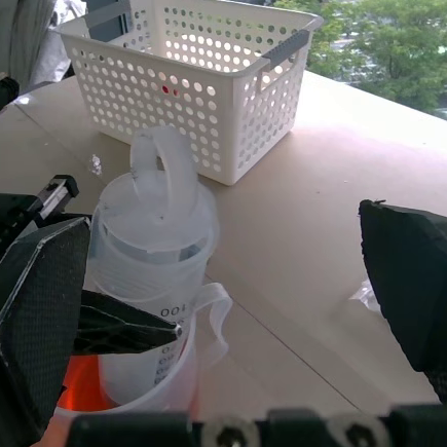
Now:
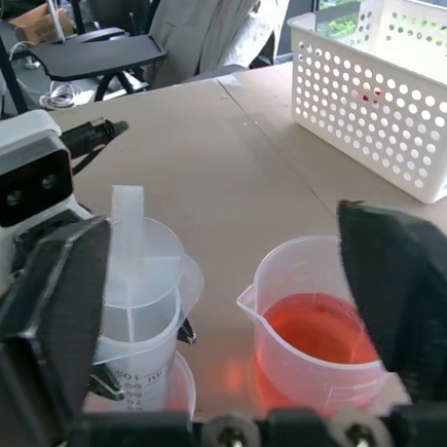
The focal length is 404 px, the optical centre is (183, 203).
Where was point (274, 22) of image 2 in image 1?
hidden
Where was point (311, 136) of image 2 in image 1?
[116, 142]
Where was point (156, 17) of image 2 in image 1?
out of view
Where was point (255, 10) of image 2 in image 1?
[53, 23]
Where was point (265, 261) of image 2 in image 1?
hidden
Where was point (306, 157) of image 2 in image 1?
[113, 165]
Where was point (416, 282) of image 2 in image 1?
on the gripper
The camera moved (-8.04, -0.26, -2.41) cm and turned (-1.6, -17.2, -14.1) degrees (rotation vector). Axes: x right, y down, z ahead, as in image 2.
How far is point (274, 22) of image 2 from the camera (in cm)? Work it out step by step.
Match in image 1: hidden, so can't triangulate
Estimated depth ≈ 99.5 cm
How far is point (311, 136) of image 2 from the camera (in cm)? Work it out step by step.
Match in image 1: (116, 142)
Lens distortion: small
Without the rotation = (116, 142) rotated by (1.6, 17.2, 14.1) degrees = (255, 131)
Shift in x = 255 − 311 = -56 px
Pixels from centre = 255 − 183 = 72 px
Depth = (focal length × move right − pixels from centre × move ahead) ÷ shift = (404 × (-8.04) − 72 × (-2.41)) ÷ (-56) = (-3248.16 − (-173.52)) ÷ (-56) = -3074.64 ÷ (-56) = 54.9 cm
